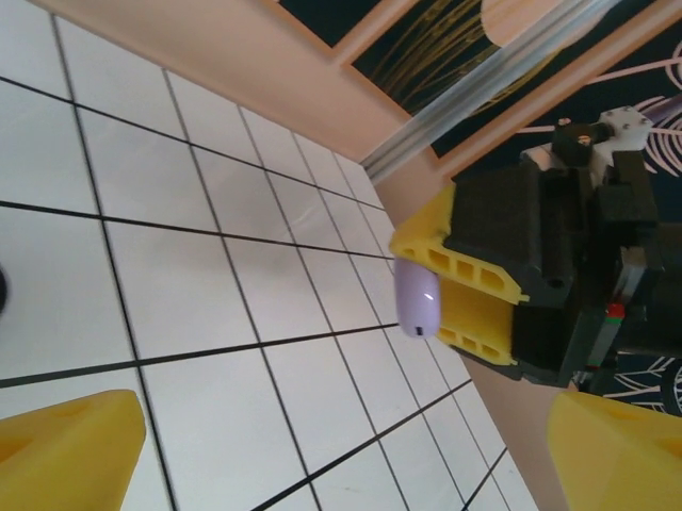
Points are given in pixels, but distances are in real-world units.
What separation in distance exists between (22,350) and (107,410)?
0.157m

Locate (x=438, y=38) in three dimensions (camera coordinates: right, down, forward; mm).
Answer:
(141, -311, 593)

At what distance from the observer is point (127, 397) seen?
0.090 meters

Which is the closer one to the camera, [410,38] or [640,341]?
[640,341]

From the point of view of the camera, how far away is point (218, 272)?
1.079 ft

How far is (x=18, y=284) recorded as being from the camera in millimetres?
213

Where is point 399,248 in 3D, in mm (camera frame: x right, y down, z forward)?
(27, -4, 191)

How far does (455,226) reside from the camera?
17.0 centimetres

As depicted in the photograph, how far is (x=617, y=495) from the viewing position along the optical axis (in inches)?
2.80

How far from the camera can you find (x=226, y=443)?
0.255m

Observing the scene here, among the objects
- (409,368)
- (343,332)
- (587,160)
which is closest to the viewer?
(587,160)

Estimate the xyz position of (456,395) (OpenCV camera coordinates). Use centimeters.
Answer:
(15.3, 17.9, 54.7)

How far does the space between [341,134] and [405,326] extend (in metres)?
0.557

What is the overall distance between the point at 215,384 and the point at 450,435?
314mm

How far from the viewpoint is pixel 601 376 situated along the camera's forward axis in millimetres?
183

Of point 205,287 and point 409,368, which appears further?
point 409,368

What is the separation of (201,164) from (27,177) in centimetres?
15.5

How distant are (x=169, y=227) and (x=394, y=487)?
28.1cm

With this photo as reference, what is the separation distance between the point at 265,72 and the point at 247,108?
0.052 metres

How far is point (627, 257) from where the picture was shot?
143 mm

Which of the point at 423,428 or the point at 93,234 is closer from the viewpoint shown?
the point at 93,234

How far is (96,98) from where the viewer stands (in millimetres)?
325

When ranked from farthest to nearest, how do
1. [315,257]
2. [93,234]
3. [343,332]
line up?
[315,257] > [343,332] > [93,234]
